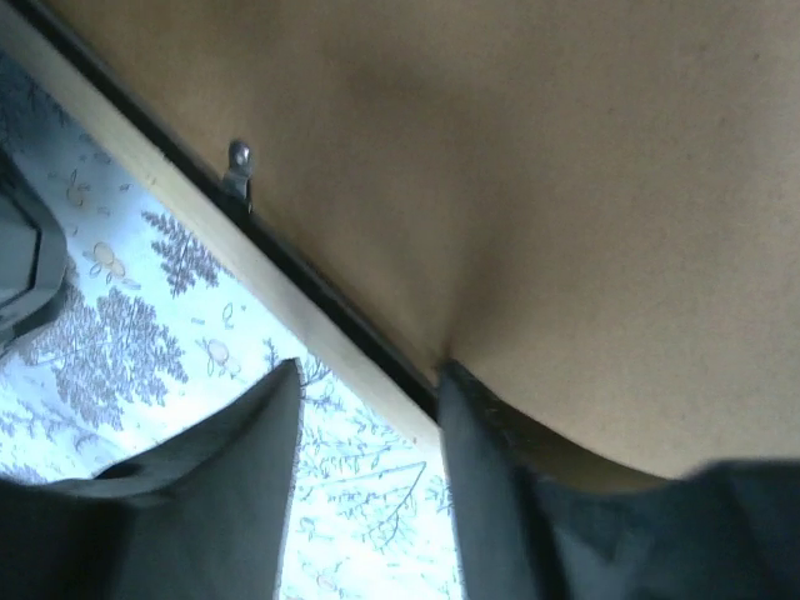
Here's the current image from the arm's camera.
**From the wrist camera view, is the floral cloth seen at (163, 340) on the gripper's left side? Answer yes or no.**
yes

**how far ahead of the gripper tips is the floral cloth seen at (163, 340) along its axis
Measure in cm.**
5.1 cm

